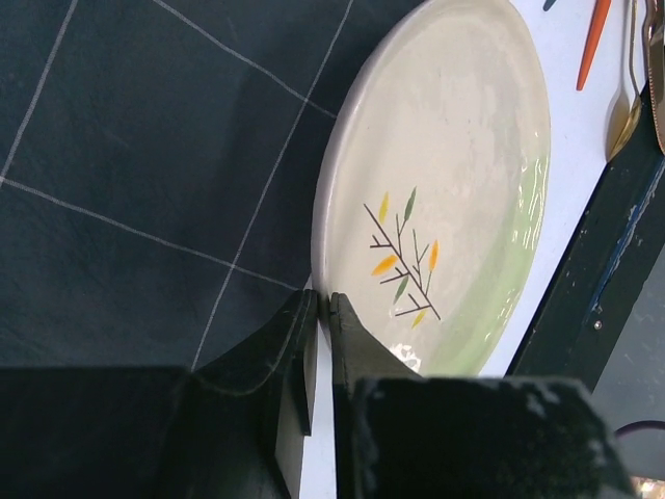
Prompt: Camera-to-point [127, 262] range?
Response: 17.3 centimetres

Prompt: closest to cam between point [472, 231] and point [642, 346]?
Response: point [472, 231]

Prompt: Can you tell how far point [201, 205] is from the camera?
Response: 18.3 centimetres

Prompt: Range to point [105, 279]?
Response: 17.1 centimetres

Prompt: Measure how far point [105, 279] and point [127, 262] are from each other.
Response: 1.1 centimetres

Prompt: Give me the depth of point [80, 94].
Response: 15.3 centimetres

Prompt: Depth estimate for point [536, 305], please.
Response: 32.5 centimetres

